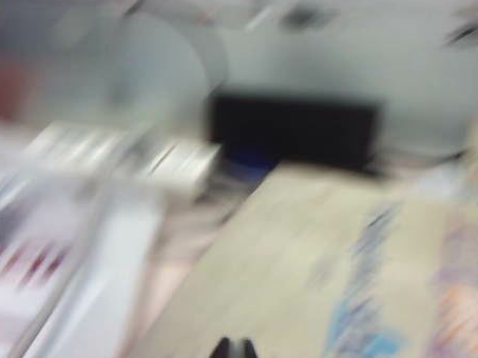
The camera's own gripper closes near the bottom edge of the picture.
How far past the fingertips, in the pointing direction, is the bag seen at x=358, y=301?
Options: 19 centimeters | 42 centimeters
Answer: 19 centimeters
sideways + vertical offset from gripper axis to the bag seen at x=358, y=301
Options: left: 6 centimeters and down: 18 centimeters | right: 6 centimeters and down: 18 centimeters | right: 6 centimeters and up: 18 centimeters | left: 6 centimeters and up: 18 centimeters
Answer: right: 6 centimeters and down: 18 centimeters
